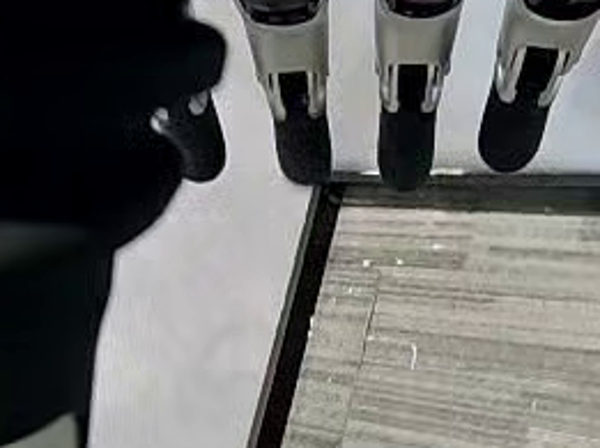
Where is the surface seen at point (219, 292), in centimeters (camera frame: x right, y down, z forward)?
(-7.0, 6.0, 63.6)

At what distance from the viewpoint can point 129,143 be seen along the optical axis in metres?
0.07

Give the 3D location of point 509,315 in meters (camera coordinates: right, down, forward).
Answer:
(0.202, 0.087, 0.689)

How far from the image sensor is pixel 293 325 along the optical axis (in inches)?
29.20

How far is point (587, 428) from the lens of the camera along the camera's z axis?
1.961 ft

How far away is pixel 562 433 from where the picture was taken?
0.61 meters

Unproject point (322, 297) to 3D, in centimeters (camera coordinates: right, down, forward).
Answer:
(2.5, 8.0, 79.9)

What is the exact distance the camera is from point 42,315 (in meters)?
0.06

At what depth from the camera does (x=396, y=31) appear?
0.488 ft

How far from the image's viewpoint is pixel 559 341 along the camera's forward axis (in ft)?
2.13

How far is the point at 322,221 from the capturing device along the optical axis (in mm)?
804

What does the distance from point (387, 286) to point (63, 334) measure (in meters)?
0.72

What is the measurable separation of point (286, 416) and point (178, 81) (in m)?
0.69

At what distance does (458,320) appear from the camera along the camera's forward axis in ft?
2.34
